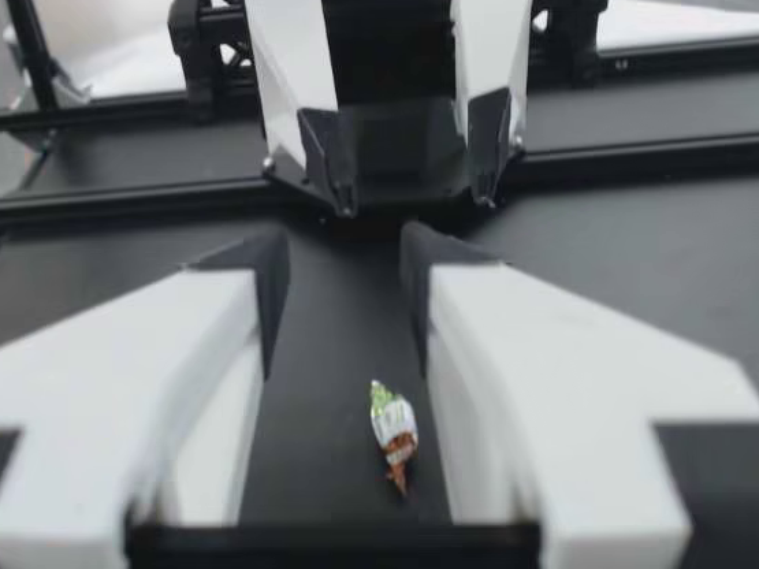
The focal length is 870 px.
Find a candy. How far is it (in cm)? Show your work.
Location: (395, 432)
Edges: (376, 439), (418, 431)
Span in the image = √((418 - 376)² + (439 - 431)²) = 43 px
Actual span ≈ 2.2 cm
Depth = focal length · actual span / span in the image = 870 · 2.2 / 43 = 44.5 cm
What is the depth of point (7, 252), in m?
0.663
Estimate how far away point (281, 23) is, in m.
0.259
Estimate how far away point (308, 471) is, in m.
0.454
